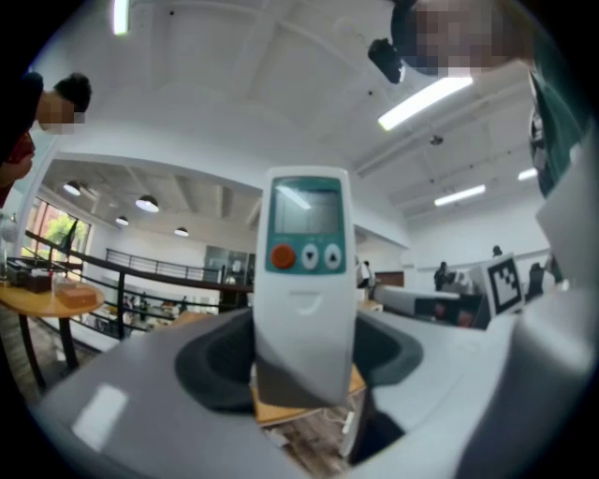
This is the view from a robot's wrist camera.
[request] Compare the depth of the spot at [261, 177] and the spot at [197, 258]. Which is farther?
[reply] the spot at [197, 258]
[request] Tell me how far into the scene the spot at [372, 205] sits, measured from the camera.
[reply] 3.09 meters
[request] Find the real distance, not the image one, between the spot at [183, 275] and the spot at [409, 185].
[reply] 9.14 meters
